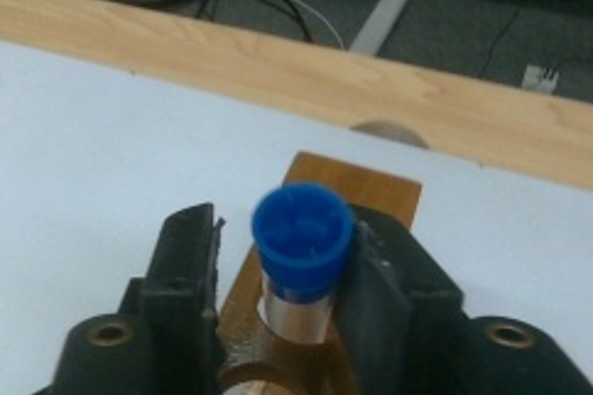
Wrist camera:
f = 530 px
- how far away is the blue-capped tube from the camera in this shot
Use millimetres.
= 89
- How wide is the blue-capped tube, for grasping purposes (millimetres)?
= 13
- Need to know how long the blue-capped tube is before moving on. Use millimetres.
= 28
